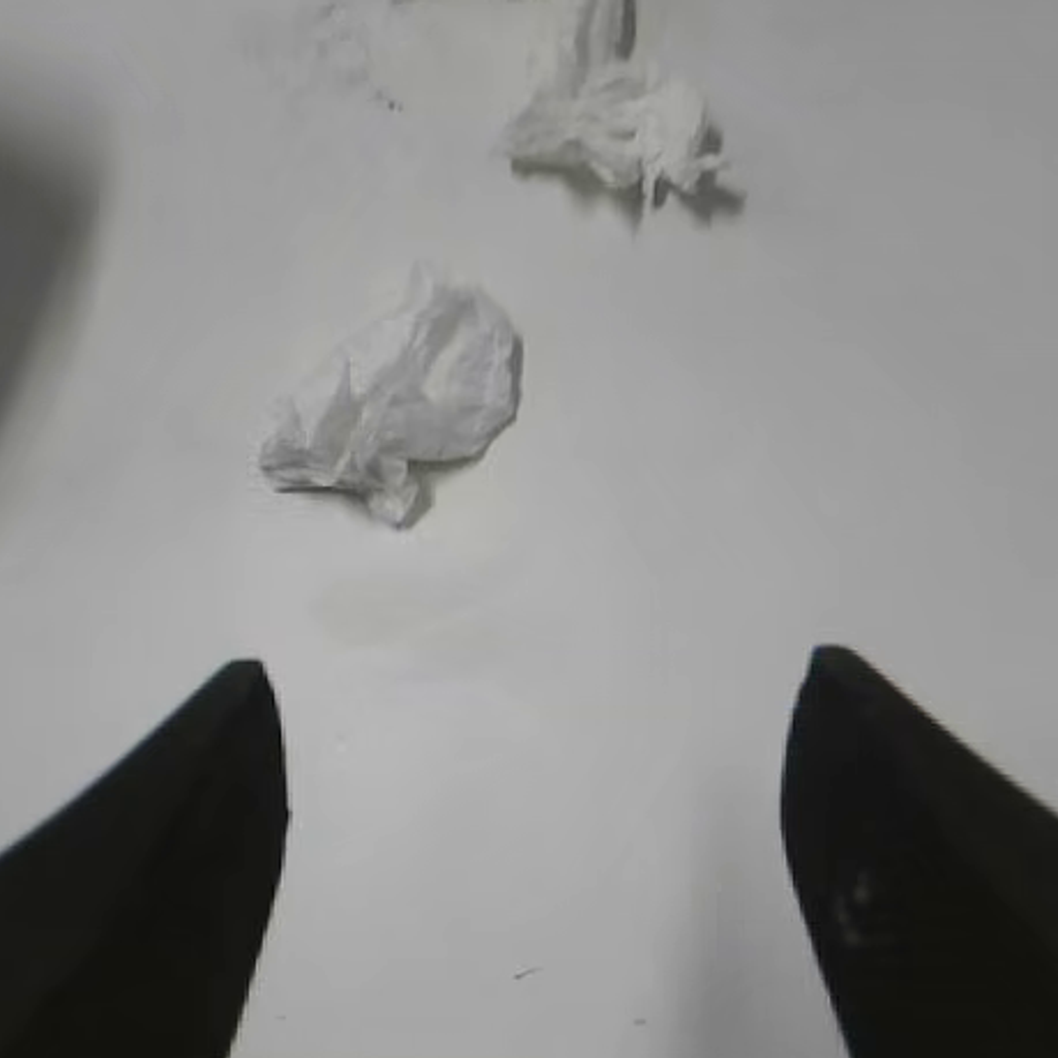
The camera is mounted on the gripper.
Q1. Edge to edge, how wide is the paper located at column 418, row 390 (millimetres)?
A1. In reality, the paper located at column 418, row 390 is 40mm wide.

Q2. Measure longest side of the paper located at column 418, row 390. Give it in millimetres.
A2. In the real world, the longest dimension of the paper located at column 418, row 390 is about 67mm.

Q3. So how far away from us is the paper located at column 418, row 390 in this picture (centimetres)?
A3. In camera coordinates, the paper located at column 418, row 390 has a depth of 28.4cm.

